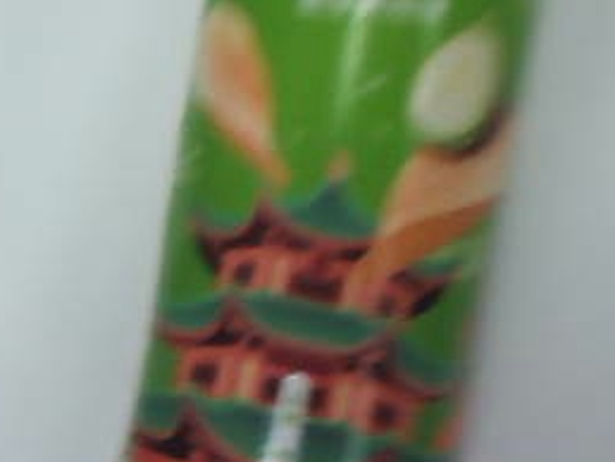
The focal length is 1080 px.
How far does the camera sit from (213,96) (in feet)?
0.667

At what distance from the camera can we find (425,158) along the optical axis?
0.196 meters

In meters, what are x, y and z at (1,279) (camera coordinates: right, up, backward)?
(-0.077, -0.012, -0.272)

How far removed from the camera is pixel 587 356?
252 millimetres

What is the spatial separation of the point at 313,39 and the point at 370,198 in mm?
30

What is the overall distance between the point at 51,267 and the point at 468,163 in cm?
11.8

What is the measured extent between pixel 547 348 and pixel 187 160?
0.317 ft

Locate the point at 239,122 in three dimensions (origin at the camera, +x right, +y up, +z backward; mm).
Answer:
(-13, 20, -199)

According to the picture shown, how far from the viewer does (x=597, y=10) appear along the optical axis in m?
0.248

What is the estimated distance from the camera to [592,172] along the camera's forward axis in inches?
9.83

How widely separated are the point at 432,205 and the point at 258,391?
4.6 cm

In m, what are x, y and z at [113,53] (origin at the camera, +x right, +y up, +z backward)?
(-0.049, 0.044, -0.265)

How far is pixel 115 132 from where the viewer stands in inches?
10.47

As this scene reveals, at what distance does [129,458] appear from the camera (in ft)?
0.701

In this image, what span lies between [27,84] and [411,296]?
0.124 meters

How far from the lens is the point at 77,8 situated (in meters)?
0.267

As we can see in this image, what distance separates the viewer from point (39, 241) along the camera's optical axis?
270 mm
